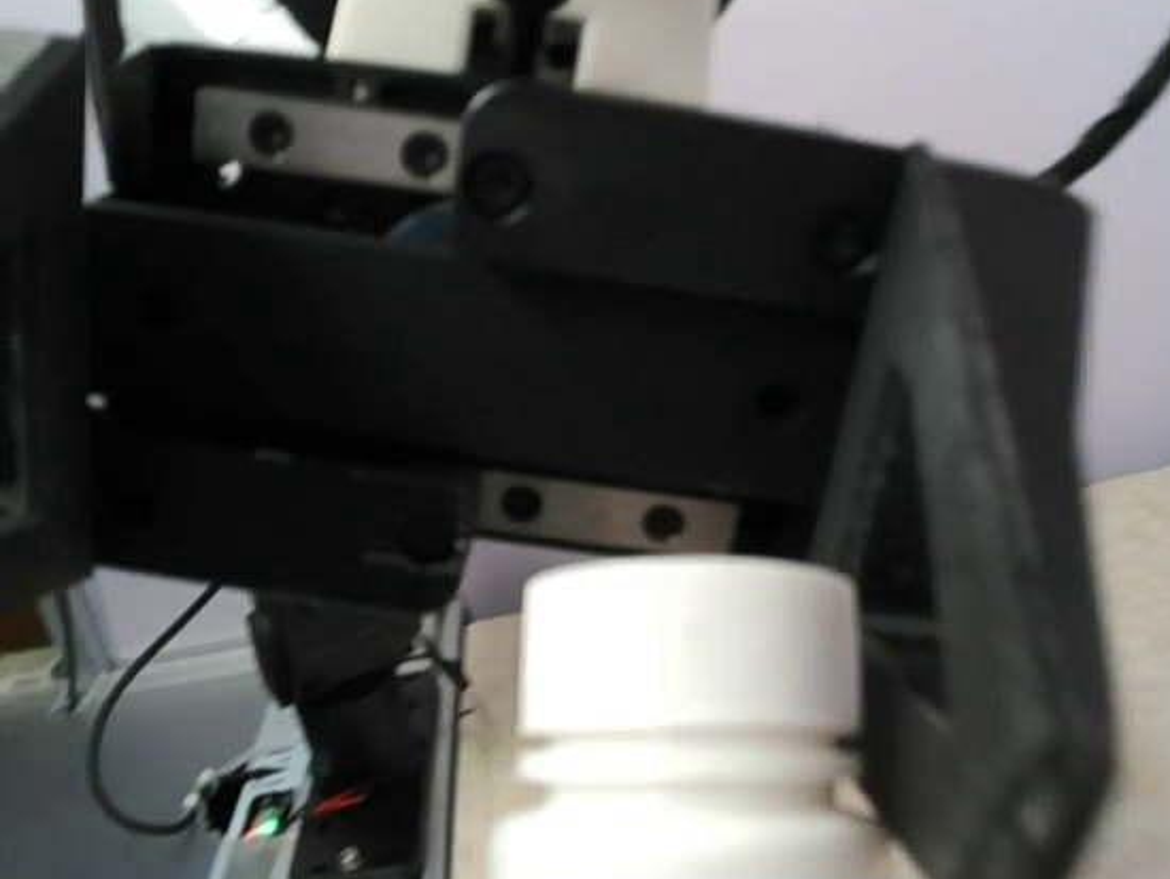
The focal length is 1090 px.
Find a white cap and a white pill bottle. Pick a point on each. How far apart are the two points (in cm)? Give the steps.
White cap: pixel (641, 643), depth ≈ 7.8 cm
White pill bottle: pixel (692, 684), depth ≈ 7.6 cm
Difference in the image plane ≈ 0.4 cm
Depth difference = 7.8 − 7.6 = 0.2 cm
Total distance = √(difference in the image plane² + depth difference²) = √(0.4² + 0.2²) = 0.4 cm
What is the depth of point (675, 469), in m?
0.14
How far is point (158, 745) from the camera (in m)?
0.66
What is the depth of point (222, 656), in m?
0.77
